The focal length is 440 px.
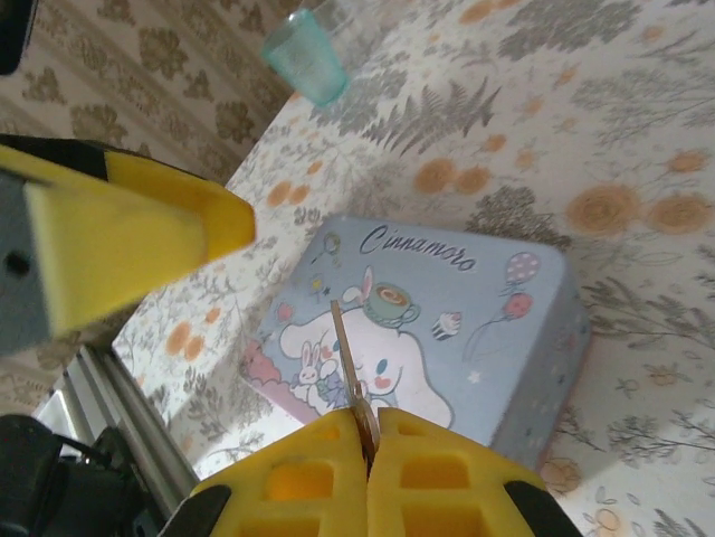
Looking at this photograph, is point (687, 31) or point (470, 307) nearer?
point (470, 307)

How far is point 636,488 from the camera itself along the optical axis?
19.7cm

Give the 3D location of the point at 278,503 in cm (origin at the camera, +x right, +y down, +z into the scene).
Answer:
(-1.1, 3.2, 5.9)

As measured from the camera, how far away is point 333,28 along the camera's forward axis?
0.554 m

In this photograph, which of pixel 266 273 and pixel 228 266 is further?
pixel 228 266

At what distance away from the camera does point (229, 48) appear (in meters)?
0.670

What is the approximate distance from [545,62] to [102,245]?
0.396 metres

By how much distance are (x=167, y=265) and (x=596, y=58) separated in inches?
14.75

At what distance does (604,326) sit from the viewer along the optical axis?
24.0 centimetres

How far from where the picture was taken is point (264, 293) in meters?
0.438

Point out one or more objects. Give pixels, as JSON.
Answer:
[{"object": "key", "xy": [344, 358]}]

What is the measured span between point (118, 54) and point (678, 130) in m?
0.640

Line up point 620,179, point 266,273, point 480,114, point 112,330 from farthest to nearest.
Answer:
point 112,330
point 266,273
point 480,114
point 620,179

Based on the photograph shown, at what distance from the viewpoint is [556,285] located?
0.617 feet

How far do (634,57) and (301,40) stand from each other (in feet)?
1.127

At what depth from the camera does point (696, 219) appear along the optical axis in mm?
241

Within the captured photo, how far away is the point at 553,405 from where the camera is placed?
0.704 ft

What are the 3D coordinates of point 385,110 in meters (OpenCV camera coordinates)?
(0.028, -0.176, 0.487)
